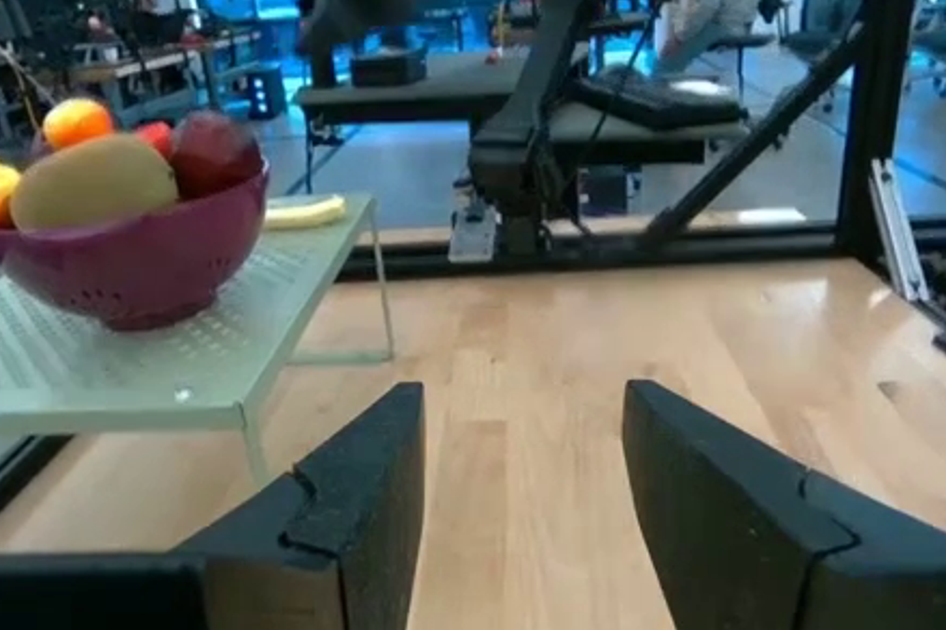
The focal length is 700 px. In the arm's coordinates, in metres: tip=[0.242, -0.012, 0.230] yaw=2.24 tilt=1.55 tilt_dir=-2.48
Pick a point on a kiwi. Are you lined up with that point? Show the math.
Kiwi: pixel (98, 182)
Spot straight below the gripper: below the picture
Offset right in the picture ≈ -0.167 m
Offset up in the picture ≈ 0.205 m
Picture right, in the arm's axes = (cos(yaw), sin(yaw)) = (cos(2.24), sin(2.24)) = (-0.620, 0.784)
Picture up, in the arm's axes = (-sin(yaw), cos(yaw)) = (-0.784, -0.620)
Move = offset right · picture right + offset up · picture up = -0.167 · (-0.620, 0.784) + 0.205 · (-0.784, -0.620) = (-0.057, -0.258) m
Goal = tip + move = (0.242, -0.012) + (-0.057, -0.258) = (0.185, -0.270) m
Length of the move = √((-0.057)² + (-0.258)²) = 0.264 m
Lined up (within 0.02 m)? 0.264 ≥ 0.02, so no
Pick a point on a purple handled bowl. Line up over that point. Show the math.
Purple handled bowl: pixel (132, 272)
Spot straight below the gripper: below the picture
Offset right in the picture ≈ -0.162 m
Offset up in the picture ≈ 0.203 m
Picture right, in the arm's axes = (cos(yaw), sin(yaw)) = (cos(2.24), sin(2.24)) = (-0.620, 0.784)
Picture up, in the arm's axes = (-sin(yaw), cos(yaw)) = (-0.784, -0.620)
Move = offset right · picture right + offset up · picture up = -0.162 · (-0.620, 0.784) + 0.203 · (-0.784, -0.620) = (-0.059, -0.253) m
Goal = tip + move = (0.242, -0.012) + (-0.059, -0.253) = (0.183, -0.265) m
Length of the move = √((-0.059)² + (-0.253)²) = 0.260 m
Lined up already (within 0.02 m)? 0.260 ≥ 0.02, so no
